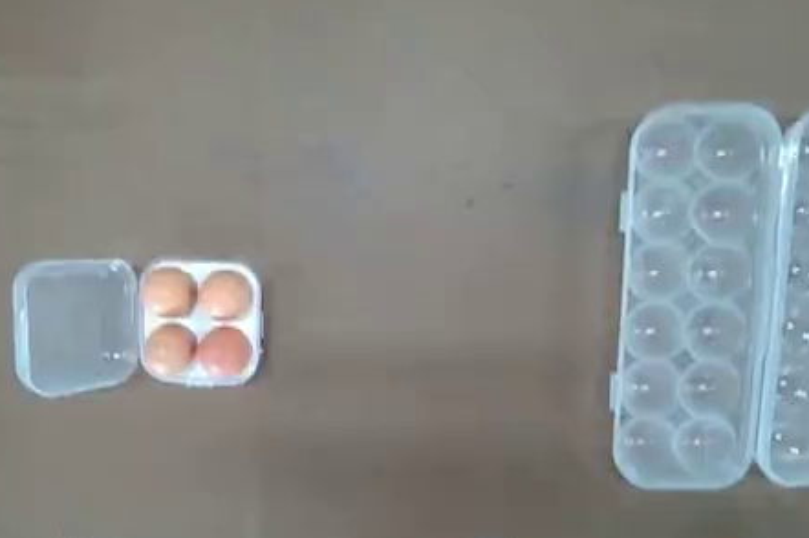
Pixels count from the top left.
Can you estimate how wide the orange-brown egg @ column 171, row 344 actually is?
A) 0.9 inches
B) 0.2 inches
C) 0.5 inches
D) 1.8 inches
D
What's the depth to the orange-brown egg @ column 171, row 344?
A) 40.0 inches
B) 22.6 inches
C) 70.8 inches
B
